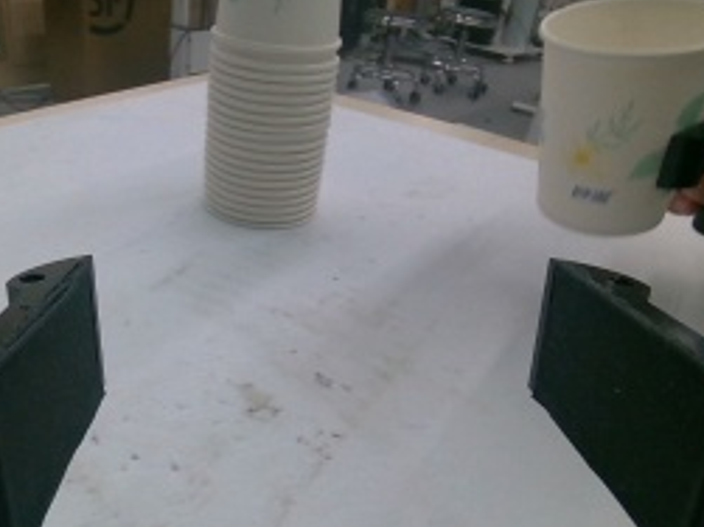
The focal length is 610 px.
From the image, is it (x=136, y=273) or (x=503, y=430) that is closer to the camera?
(x=503, y=430)

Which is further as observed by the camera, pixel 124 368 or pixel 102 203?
pixel 102 203

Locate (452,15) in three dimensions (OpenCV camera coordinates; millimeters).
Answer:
(585, -1487, 3830)

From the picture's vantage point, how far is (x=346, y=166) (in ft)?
1.556

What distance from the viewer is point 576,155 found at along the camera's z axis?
0.864 ft

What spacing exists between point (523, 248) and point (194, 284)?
0.209 m

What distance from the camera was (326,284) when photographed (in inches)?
12.37

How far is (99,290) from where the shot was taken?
275mm

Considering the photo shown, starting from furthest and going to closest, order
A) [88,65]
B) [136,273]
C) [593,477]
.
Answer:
[88,65] → [136,273] → [593,477]

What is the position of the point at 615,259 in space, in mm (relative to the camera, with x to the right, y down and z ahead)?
(160, -2, 402)

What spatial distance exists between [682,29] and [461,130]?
13.76 inches

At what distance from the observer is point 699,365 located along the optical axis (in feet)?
0.252

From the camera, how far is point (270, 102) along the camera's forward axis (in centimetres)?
32.1

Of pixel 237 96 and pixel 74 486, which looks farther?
pixel 237 96

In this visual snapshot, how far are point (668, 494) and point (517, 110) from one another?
11.344 ft

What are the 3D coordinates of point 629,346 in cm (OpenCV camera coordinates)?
(3.7, 1.1, 8.9)

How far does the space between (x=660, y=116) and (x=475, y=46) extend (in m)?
4.048

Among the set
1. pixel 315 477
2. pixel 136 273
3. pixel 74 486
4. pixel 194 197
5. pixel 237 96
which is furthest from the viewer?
pixel 194 197

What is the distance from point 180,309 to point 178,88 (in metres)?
0.383

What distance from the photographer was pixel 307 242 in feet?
1.155

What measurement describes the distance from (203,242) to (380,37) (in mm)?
3568

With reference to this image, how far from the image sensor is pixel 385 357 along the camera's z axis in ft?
0.883

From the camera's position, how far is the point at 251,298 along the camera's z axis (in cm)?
29.1
